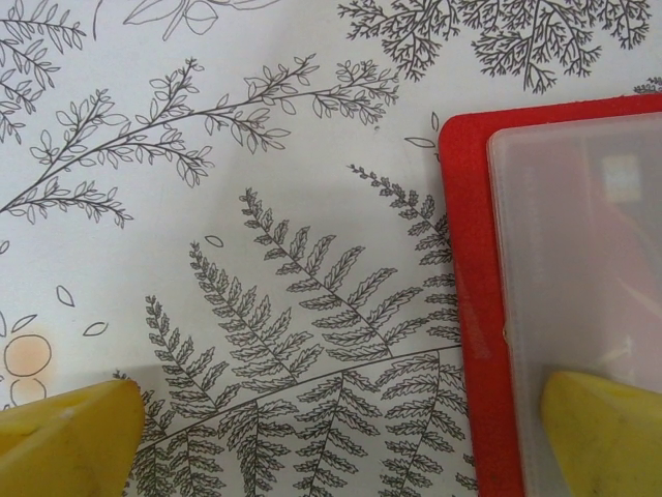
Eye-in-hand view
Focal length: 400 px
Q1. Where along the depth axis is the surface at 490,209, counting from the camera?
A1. 99 millimeters

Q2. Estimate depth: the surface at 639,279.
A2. 96 millimeters

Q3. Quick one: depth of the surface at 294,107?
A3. 108 millimeters

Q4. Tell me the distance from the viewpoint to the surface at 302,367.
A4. 102 millimeters

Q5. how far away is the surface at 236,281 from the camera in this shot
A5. 105 millimeters

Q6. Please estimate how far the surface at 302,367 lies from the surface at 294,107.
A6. 68 millimeters

